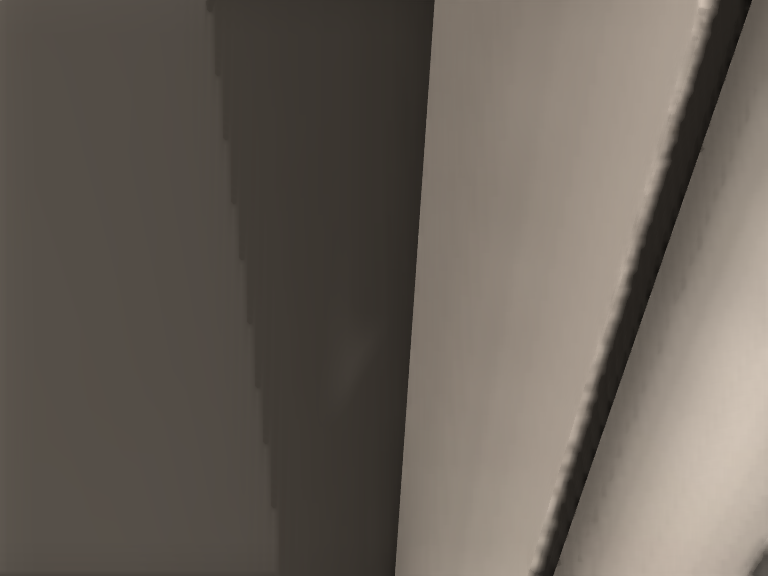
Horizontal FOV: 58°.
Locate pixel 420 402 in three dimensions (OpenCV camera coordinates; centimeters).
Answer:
(0.9, 2.7, 16.6)

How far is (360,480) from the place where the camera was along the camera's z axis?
0.16m

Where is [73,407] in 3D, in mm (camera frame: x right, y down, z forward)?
(-31, 12, 69)

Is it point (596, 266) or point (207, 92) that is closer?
point (207, 92)

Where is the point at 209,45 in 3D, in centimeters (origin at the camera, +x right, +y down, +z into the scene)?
(-1.7, -2.4, 6.9)

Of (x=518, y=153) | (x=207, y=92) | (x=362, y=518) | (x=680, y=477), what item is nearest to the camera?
(x=207, y=92)

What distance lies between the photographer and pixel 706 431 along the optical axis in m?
0.29

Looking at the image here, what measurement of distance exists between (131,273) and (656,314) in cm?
24.2

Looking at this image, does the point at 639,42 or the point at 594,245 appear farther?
the point at 594,245

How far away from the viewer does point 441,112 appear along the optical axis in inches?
4.73

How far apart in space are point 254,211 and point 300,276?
0.02 meters

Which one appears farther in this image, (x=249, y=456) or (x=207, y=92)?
(x=249, y=456)

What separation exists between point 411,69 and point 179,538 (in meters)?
0.08

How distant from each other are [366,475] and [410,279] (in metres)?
0.05

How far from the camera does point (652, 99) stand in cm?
10.2

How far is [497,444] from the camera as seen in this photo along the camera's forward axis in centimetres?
16.1

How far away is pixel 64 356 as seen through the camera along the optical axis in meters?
0.07

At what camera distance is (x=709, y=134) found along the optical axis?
22.6 centimetres

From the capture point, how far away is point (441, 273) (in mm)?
141

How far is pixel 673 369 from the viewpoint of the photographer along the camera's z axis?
0.28 m

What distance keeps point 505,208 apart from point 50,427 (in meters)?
0.08

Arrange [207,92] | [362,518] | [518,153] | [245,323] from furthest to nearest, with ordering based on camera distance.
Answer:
[362,518] → [518,153] → [245,323] → [207,92]

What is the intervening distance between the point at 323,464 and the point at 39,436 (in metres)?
0.07
